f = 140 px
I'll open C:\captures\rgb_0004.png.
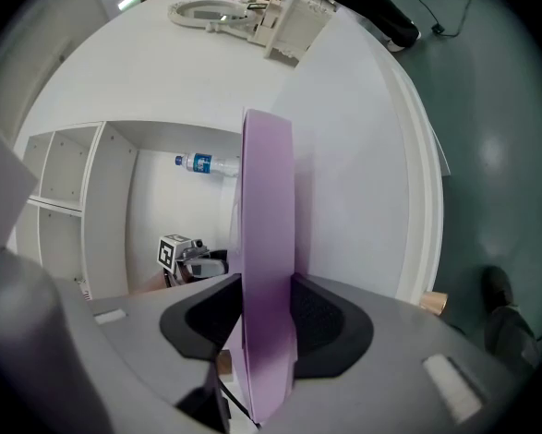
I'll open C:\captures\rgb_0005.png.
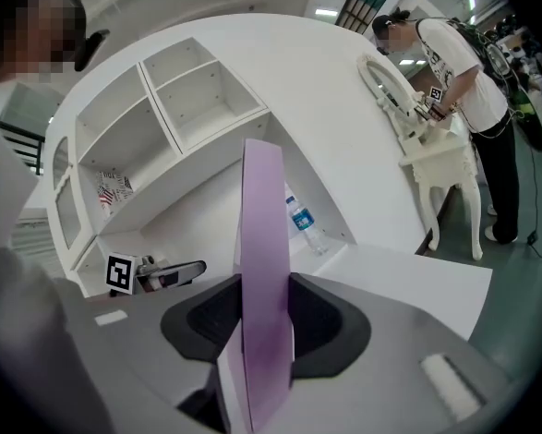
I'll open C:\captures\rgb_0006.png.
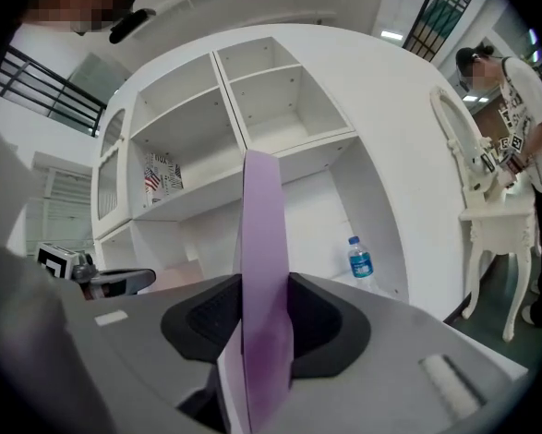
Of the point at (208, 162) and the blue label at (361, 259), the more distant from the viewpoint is the point at (208, 162).
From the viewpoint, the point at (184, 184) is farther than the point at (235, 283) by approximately 0.483 m.
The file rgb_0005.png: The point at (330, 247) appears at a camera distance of 0.484 m.
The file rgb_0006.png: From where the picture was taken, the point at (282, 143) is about 0.552 m away.
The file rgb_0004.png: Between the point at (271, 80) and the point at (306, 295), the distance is 0.965 m.
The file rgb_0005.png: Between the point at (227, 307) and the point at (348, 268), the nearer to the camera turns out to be the point at (227, 307).
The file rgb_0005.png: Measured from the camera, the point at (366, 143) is 0.670 m away.
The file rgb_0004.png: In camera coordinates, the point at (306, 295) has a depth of 0.087 m.
